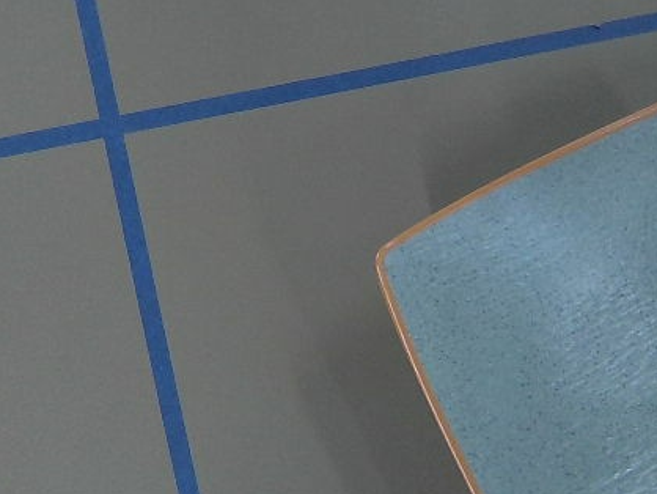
> Give me the range from the camera to pixel (71, 241). Measure in millimetres.
Approximately 380 mm.
> What's the straight distance from pixel (648, 230) over to pixel (156, 379)? Measure in millimetres.
Straight line: 255 mm.
> I'm checking: pixel (470, 142) further than 200 mm from the camera? (yes/no)
Yes.
> the camera and pixel (156, 379) more than 600 mm apart? (yes/no)
No.
